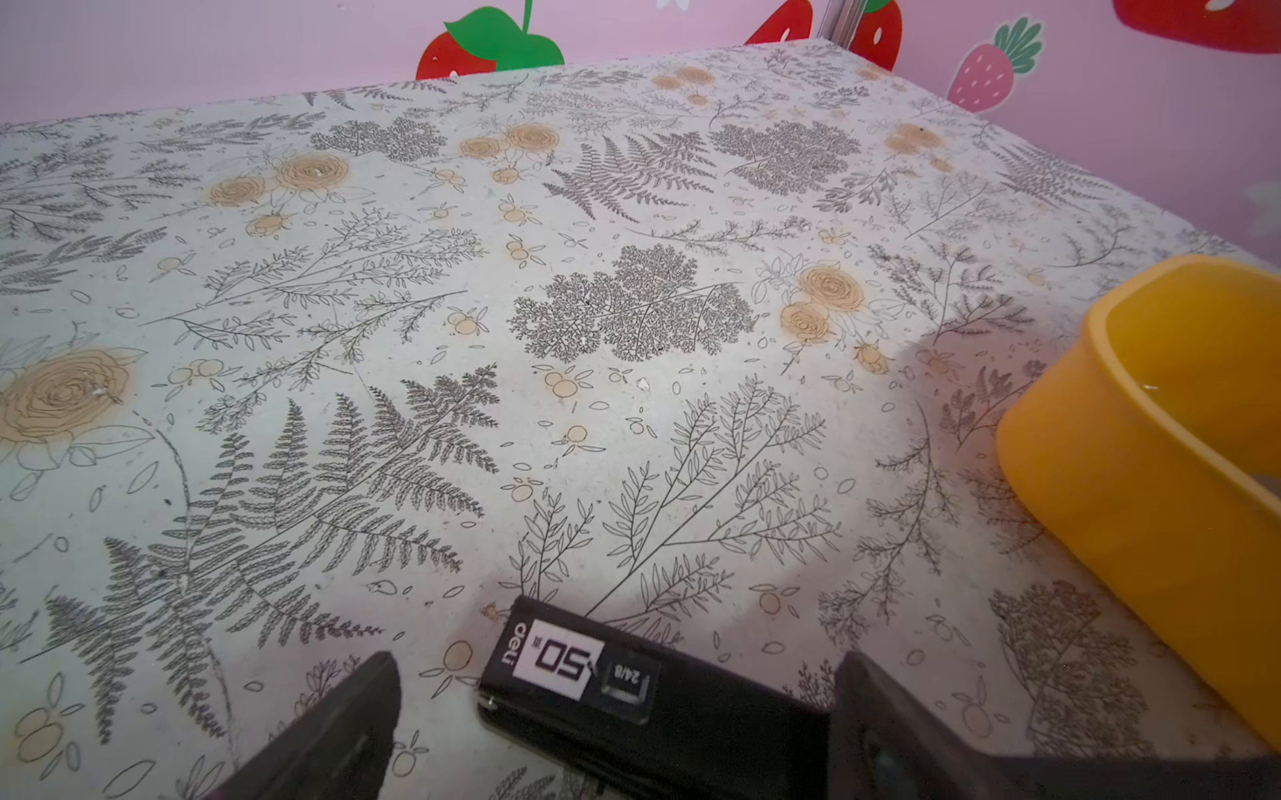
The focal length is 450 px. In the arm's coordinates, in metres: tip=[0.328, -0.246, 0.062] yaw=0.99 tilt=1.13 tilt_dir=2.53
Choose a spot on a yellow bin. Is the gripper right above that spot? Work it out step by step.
Yellow bin: at (1141, 437)
Going straight down, the gripper lands at: (611, 694)
Offset right in the image: about 0.174 m
Offset up in the image: about 0.067 m
Image right, in the arm's axes = (cos(yaw), sin(yaw)) = (cos(0.99), sin(0.99)) = (0.549, 0.836)
Image up, in the arm's axes = (-sin(yaw), cos(yaw)) = (-0.836, 0.549)
Move = offset right * image right + offset up * image up = 0.174 * (0.549, 0.836) + 0.067 * (-0.836, 0.549) = (0.040, 0.182) m
Goal = tip + move = (0.328, -0.246) + (0.040, 0.182) = (0.368, -0.064) m
Length of the move = sqrt(0.040^2 + 0.182^2) = 0.186 m
Lined up (within 0.02 m)? 0.186 >= 0.02, so no
